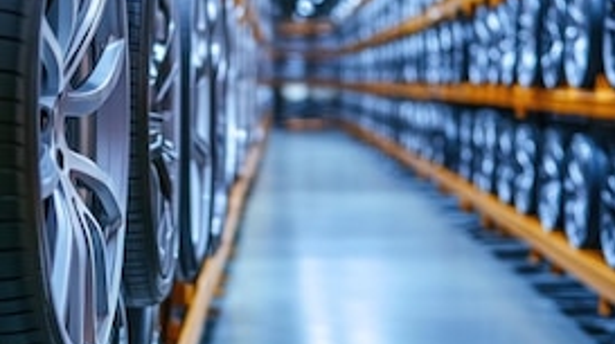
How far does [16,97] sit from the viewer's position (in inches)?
69.2

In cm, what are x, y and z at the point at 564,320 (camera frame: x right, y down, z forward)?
(132, 77, 685)

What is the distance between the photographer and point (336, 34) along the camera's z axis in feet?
107

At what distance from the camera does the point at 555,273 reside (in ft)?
27.7

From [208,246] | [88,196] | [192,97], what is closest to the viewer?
[88,196]

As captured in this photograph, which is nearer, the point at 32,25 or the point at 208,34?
the point at 32,25

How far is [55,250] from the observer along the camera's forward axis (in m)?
2.17

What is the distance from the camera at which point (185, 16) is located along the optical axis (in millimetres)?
4257

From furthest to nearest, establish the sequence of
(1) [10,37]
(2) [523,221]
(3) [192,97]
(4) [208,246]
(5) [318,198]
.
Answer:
(5) [318,198], (2) [523,221], (4) [208,246], (3) [192,97], (1) [10,37]

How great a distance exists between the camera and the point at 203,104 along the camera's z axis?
513 centimetres

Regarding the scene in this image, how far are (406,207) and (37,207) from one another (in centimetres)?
1066

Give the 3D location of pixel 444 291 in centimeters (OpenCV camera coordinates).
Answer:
(79, 70, 764)

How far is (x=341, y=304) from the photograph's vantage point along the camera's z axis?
23.3 ft

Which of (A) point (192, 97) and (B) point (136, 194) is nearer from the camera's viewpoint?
(B) point (136, 194)

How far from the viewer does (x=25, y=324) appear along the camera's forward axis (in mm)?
1873

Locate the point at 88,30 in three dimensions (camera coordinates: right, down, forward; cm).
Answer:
(-40, -26, 232)

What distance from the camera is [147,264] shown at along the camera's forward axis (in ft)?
10.1

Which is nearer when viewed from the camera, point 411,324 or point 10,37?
point 10,37

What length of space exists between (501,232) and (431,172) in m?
2.79

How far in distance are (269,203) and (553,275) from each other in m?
4.72

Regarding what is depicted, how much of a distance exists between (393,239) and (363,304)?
9.53ft

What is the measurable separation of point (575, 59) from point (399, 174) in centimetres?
1002

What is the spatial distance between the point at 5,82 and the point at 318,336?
15.1 feet
